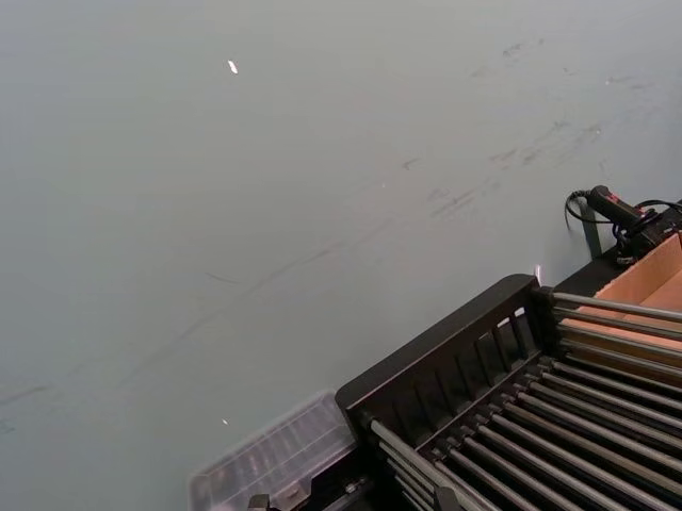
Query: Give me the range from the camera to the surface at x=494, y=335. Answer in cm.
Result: It's 39.6 cm away.
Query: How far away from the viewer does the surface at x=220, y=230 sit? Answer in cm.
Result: Depth: 37.9 cm.
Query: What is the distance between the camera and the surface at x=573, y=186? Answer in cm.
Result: 55.2 cm.
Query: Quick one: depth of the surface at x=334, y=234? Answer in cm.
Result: 42.0 cm.
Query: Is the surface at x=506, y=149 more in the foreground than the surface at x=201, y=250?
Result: nope
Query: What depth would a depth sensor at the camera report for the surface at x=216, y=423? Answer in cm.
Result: It's about 41.1 cm away.
